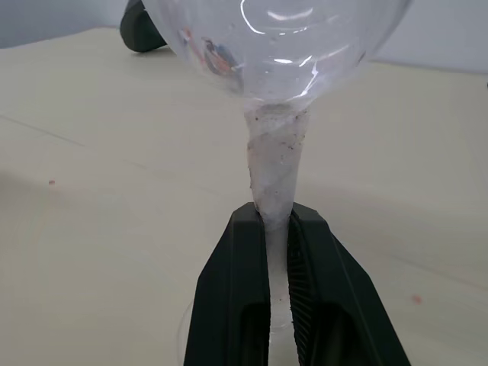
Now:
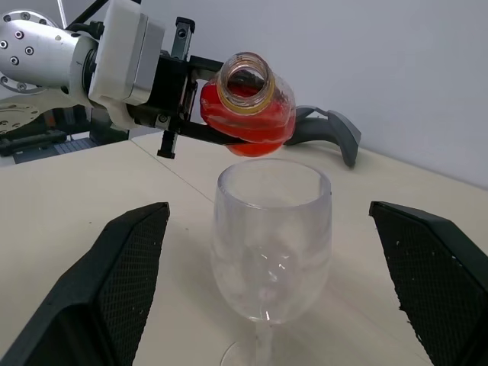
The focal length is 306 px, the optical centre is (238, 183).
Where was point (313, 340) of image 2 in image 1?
[165, 279]
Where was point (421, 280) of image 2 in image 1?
on the gripper
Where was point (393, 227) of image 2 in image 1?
on the gripper
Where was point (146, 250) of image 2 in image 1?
on the gripper
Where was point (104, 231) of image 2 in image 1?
on the gripper
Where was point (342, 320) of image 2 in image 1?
[208, 236]
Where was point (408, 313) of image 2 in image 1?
on the gripper
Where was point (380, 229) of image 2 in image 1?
on the gripper
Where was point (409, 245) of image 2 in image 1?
on the gripper
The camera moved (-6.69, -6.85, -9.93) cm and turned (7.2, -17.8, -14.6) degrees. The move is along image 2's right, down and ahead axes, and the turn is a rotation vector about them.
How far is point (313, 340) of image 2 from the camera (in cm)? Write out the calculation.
Match in image 1: (165, 279)
Lens distortion: small
With the camera's turn undone = (165, 279) rotated by (-7.2, 17.8, 14.6) degrees = (233, 309)
Shift in x = 233 − 313 = -80 px
Pixels from centre = 233 − 238 = -5 px
Depth = (focal length × move right − pixels from centre × move ahead) / shift = (306 × (-6.69) − (-5) × (-9.93)) / (-80) = (-2047.14 − 49.65) / (-80) = -2096.79 / (-80) = 26.2 cm
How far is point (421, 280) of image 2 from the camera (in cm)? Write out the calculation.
Match in image 1: it moves with the camera, so can't triangulate
Depth ≈ 7.5 cm
